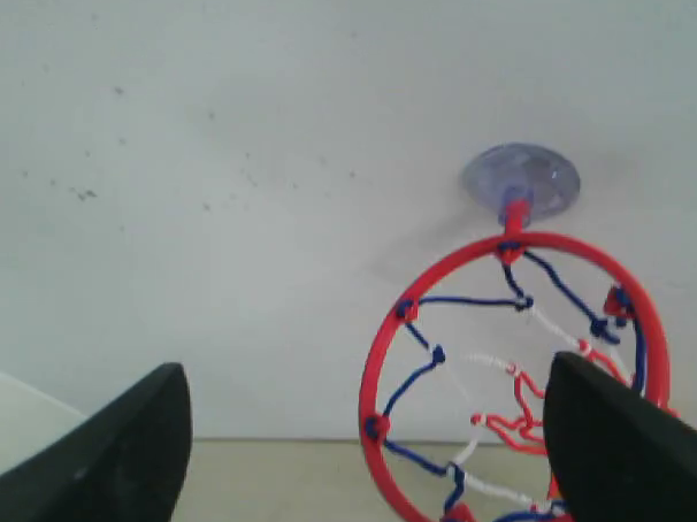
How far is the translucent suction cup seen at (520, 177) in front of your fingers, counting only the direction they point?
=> 4.0 inches.
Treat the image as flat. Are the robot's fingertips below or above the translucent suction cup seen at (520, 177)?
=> Below.
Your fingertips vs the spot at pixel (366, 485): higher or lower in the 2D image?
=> Higher.
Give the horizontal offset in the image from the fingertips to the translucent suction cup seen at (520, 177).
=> Right: 2.3 inches.
